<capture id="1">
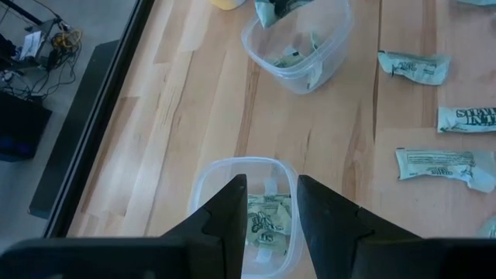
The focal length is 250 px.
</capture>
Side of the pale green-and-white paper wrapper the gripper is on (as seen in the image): left
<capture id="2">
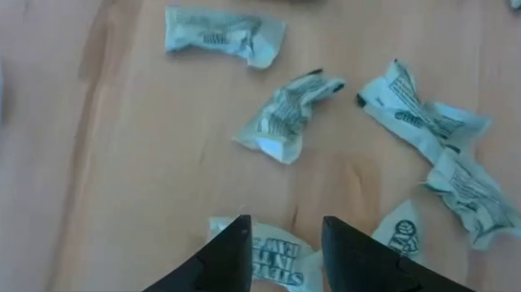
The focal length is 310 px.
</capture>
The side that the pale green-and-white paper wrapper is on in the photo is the right.
